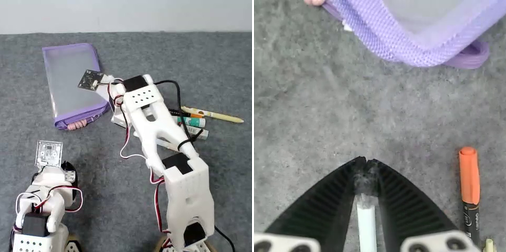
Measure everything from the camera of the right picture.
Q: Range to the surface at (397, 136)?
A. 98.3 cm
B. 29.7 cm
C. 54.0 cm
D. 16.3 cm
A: D
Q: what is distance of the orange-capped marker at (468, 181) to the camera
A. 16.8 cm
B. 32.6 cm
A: A
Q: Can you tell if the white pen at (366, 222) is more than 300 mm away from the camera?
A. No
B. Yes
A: A
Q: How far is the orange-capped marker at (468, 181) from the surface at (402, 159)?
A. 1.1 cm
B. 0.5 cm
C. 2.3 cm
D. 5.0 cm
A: D
